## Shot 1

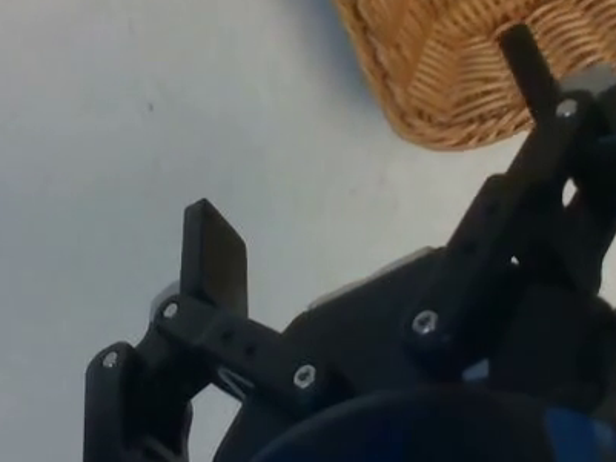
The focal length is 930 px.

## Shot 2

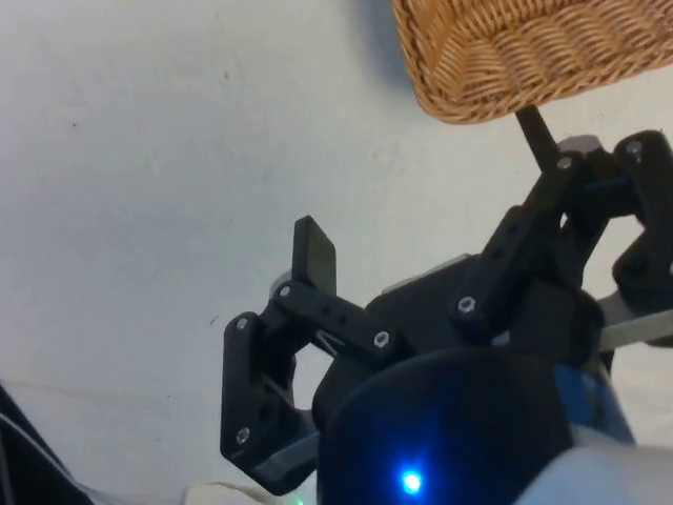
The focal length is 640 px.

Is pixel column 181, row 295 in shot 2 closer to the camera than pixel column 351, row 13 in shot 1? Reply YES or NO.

NO

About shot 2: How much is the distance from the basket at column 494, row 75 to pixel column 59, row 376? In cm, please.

approx. 49.5 centimetres

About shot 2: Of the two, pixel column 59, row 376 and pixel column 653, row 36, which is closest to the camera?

pixel column 653, row 36

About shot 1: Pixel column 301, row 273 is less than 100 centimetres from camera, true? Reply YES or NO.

YES

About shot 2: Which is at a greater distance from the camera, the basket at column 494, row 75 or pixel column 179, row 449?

pixel column 179, row 449

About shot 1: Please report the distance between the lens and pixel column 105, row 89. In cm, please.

approx. 47.9 centimetres

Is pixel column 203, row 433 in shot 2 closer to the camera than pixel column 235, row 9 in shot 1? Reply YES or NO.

NO

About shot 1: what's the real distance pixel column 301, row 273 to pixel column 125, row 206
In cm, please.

approx. 11.4 centimetres

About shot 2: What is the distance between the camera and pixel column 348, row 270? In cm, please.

approx. 55.8 centimetres

